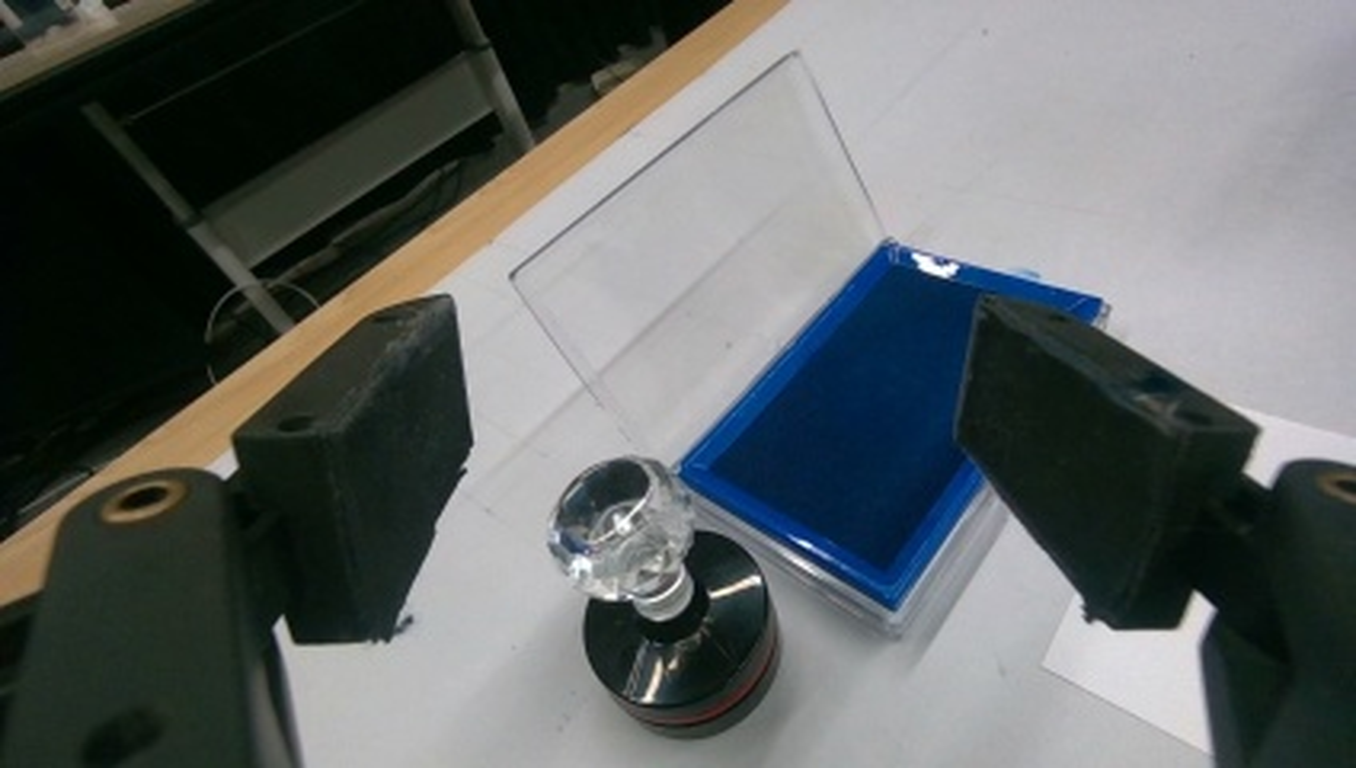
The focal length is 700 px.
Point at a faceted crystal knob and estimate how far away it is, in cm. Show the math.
Position in the image: (618, 539)
Endpoints: (548, 539), (692, 539)
Apparent size = 692 - 548 = 144 px
Actual size ≈ 3.2 cm
Distance = focal length · actual size / apparent size = 700 · 3.2 / 144 = 15.6 cm
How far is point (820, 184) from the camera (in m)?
0.264
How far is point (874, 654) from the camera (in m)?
0.190
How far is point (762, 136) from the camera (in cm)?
24.5
